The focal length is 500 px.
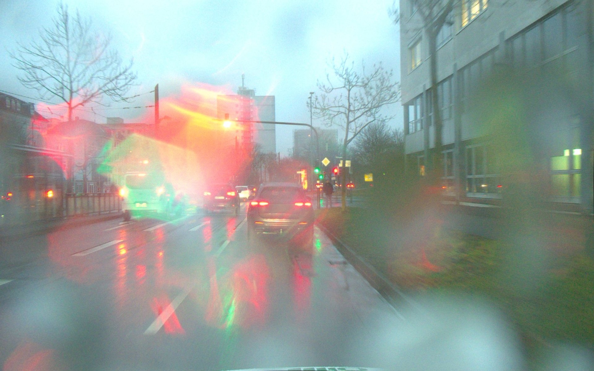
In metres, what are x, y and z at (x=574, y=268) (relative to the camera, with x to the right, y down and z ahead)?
(3.41, 1.02, 6.24)

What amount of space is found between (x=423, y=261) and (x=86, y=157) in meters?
19.2

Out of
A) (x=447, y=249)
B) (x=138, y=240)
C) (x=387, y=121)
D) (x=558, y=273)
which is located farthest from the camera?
(x=387, y=121)

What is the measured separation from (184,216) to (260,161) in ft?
39.6

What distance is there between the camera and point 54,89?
21805 millimetres

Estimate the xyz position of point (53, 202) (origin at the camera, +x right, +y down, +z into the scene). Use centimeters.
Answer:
(-957, 74, 1924)

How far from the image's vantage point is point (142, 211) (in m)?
21.7

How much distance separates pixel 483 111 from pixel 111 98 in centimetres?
1682

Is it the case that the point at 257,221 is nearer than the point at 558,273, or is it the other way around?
the point at 558,273

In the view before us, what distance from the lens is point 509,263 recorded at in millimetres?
7254

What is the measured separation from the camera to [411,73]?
34583 mm

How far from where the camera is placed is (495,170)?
2270 centimetres

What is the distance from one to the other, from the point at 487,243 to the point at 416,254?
127 centimetres

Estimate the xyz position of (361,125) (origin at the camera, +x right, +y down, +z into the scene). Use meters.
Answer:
(2.78, -2.55, 23.47)

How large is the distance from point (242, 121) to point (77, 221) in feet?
51.2

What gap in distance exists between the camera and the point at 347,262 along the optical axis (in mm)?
10620

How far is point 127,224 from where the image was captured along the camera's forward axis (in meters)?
21.6

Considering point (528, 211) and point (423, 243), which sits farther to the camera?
point (528, 211)

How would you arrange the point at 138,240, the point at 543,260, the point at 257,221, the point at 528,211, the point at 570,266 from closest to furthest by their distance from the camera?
the point at 570,266, the point at 543,260, the point at 257,221, the point at 528,211, the point at 138,240

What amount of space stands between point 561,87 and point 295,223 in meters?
10.5

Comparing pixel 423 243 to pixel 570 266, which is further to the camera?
pixel 423 243

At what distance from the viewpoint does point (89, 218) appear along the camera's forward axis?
66.7 feet

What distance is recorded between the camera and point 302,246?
13048 mm
